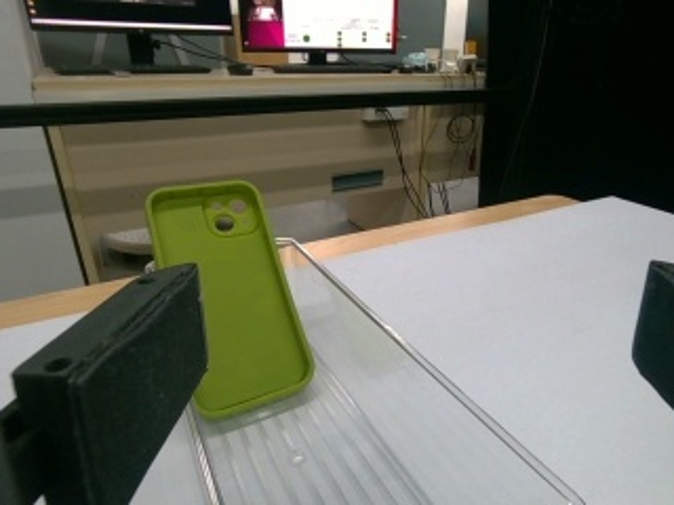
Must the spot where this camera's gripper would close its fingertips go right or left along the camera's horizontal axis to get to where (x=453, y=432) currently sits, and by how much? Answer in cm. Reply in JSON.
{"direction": "right", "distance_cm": 4.9}

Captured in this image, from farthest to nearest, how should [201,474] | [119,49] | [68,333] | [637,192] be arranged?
[119,49], [637,192], [201,474], [68,333]

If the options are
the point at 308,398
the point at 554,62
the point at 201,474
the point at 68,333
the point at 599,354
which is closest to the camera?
the point at 68,333

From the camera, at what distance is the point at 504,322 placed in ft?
1.177

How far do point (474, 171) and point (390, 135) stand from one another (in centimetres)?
47.3

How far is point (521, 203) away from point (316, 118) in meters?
0.940

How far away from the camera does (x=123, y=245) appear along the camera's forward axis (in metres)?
1.847

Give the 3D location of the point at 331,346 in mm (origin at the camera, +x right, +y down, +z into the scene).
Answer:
(-3, 69, 336)

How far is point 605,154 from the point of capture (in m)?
1.263

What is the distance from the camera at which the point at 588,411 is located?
26.7 centimetres

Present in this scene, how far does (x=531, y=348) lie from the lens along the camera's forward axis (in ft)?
1.072

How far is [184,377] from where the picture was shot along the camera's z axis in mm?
84

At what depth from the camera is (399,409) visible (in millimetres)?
275

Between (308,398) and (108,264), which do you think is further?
(108,264)

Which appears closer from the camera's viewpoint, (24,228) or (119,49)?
(24,228)

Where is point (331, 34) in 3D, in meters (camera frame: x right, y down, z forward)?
(-0.017, -0.831, 1.739)

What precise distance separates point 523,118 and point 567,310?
124.9 cm

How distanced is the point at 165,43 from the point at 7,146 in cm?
95.7

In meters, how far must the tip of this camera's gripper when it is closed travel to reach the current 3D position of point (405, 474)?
0.160

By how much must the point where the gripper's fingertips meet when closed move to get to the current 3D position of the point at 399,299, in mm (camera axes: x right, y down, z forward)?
(37, 34, 283)

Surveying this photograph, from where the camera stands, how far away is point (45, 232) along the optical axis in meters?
1.265

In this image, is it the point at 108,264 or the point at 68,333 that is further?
the point at 108,264

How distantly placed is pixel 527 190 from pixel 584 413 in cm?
143.8

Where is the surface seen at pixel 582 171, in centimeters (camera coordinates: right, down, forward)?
(75.5, -25.0, 134.7)

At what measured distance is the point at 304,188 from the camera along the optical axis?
159.6 centimetres

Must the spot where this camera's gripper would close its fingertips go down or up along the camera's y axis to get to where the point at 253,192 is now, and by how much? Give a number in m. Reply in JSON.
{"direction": "up", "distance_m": 0.050}
